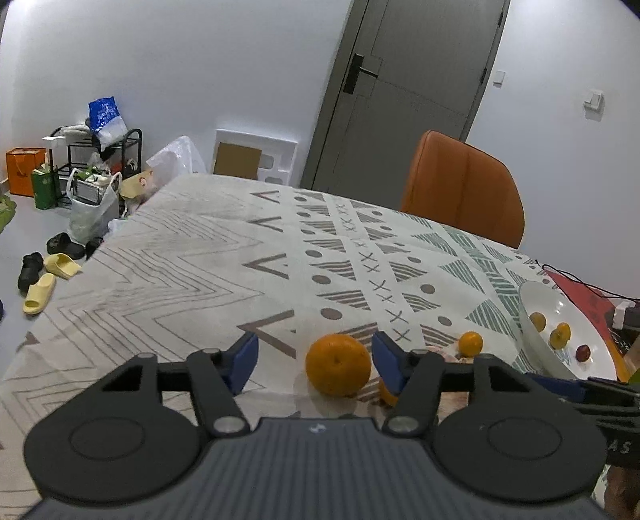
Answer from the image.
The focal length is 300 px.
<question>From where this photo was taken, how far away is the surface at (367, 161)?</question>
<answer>Approx. 1.593 m.</answer>
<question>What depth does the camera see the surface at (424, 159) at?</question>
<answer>Approx. 0.652 m.</answer>
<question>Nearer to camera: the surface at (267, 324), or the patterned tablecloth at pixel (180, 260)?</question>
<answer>The surface at (267, 324).</answer>
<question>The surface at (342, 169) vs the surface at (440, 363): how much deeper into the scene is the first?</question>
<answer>Approx. 1.528 m.</answer>
